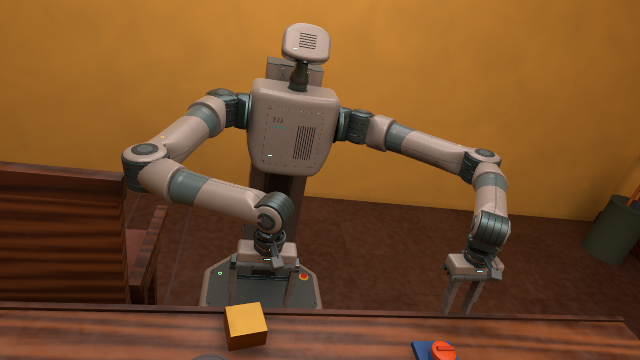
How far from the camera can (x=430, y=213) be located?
3.190 m

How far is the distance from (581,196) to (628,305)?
44.02 inches

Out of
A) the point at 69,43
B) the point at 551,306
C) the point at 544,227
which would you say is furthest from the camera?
the point at 544,227

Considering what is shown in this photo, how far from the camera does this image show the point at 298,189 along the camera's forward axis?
1.619 meters

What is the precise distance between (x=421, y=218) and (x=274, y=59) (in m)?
2.096

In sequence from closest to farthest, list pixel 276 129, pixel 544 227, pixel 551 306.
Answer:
pixel 276 129, pixel 551 306, pixel 544 227

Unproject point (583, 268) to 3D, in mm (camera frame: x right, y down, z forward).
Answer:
(2009, 675, 2922)

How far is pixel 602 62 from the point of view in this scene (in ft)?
9.200

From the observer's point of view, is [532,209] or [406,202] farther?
[532,209]

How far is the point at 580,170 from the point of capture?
10.837ft

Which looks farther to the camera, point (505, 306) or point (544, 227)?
point (544, 227)

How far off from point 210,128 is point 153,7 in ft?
5.080

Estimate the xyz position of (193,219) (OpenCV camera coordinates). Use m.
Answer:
(-0.835, 0.261, 2.530)

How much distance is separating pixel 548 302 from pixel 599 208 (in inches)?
64.38

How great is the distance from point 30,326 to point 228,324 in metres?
0.441

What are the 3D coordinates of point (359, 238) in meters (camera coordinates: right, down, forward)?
(0.278, 0.412, 2.702)

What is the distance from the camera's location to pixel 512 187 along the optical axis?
3.297m

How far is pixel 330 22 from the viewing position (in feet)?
7.889

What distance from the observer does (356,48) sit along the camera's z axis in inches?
98.79

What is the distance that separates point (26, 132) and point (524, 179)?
374.9cm

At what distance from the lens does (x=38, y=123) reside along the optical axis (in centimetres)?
247.7

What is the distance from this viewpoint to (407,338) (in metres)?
1.044

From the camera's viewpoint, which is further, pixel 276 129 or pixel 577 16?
pixel 577 16
